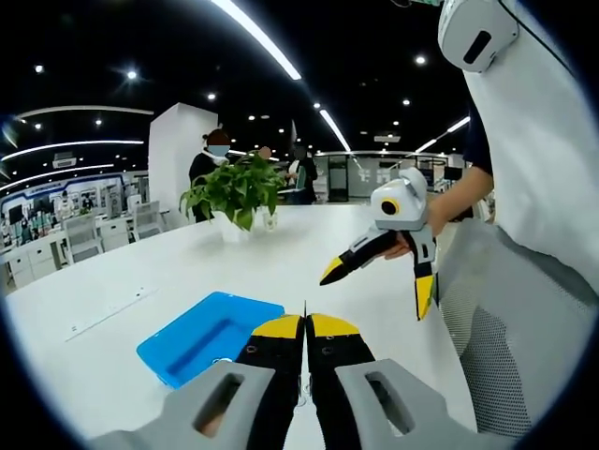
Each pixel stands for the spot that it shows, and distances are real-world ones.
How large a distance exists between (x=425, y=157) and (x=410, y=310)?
6127mm

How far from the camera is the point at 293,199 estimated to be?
2.097 m

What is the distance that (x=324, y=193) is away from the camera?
557.5 cm

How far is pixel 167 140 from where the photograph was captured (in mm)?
2517

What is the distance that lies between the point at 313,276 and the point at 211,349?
11.10 inches

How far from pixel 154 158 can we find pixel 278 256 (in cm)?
360.3

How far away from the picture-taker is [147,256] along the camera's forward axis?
0.557 meters

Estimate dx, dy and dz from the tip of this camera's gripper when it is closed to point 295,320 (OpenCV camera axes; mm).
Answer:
(-8, -6, -13)

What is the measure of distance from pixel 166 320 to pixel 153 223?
2.717 metres

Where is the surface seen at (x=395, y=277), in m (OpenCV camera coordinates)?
(0.207, 0.114, 0.399)

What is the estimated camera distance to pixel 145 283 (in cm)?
36.7

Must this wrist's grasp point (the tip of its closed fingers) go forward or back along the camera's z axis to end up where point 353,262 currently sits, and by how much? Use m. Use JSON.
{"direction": "forward", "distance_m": 0.171}

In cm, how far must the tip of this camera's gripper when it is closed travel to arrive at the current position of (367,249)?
19.5

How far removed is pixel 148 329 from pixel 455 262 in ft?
1.872

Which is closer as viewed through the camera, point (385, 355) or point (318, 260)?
point (385, 355)

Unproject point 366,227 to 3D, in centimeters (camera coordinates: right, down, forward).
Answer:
(29.7, 0.6, 89.5)

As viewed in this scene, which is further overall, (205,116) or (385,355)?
(205,116)

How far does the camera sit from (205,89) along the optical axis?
8.286ft

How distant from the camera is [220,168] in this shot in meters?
0.710

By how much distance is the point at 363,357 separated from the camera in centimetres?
6.1

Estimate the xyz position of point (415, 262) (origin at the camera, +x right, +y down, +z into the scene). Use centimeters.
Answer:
(14.0, 4.6, 21.6)

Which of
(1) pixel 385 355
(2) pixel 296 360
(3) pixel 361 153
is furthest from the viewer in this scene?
(3) pixel 361 153

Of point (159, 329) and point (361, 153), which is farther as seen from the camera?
point (361, 153)

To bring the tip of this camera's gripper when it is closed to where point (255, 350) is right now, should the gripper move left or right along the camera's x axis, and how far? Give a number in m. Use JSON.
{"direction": "left", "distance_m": 0.023}

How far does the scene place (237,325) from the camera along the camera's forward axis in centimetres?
26.5

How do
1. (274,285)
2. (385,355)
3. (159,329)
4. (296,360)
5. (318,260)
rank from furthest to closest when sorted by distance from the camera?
(318,260), (274,285), (159,329), (385,355), (296,360)

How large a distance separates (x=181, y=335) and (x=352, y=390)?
0.246 meters
